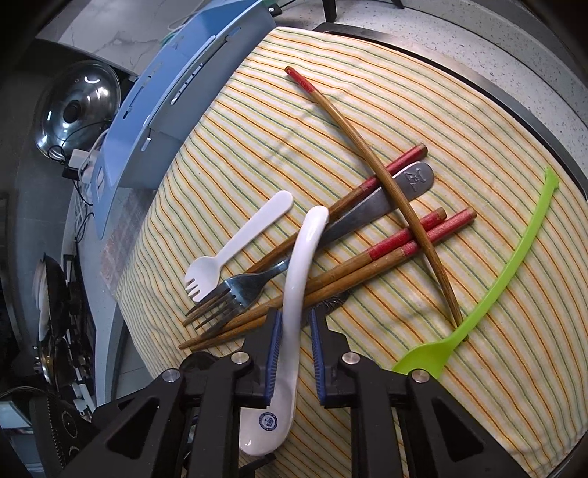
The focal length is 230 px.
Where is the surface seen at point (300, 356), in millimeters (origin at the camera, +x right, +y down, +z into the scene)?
(3, 61, 129)

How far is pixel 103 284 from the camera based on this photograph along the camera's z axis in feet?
1.148

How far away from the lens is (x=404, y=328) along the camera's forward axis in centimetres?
10.4

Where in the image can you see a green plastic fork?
(507,272)

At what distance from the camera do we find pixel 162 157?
19.2 centimetres

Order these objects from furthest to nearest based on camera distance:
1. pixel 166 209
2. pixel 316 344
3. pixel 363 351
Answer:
pixel 166 209 > pixel 363 351 > pixel 316 344

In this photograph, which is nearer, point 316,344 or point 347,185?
point 316,344

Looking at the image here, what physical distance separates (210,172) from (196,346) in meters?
0.141

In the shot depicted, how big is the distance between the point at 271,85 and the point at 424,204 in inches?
5.83

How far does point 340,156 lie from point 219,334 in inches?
5.72

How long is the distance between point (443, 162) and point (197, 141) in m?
0.197

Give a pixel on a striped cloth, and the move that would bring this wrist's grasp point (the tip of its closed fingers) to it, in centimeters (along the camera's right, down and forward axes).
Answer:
[368,92], offset (4.7, -14.4, -1.3)

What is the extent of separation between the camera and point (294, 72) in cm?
13.3

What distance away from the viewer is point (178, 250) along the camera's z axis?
178 millimetres

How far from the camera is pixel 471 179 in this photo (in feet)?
0.299

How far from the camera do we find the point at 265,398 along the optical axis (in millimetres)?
62

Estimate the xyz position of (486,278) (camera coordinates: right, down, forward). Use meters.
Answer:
(0.098, 0.012, 0.086)

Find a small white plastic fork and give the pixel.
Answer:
(238,247)

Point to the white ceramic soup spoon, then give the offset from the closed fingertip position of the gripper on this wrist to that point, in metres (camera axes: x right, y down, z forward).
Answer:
(301,264), offset (0.002, -0.032, -0.018)

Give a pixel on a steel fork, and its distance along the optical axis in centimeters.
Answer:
(238, 291), 14.5 centimeters

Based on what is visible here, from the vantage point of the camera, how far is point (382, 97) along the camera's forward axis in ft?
0.368

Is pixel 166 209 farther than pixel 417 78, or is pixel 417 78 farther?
pixel 166 209

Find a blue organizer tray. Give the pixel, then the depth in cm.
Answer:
[172, 95], 14.3 cm
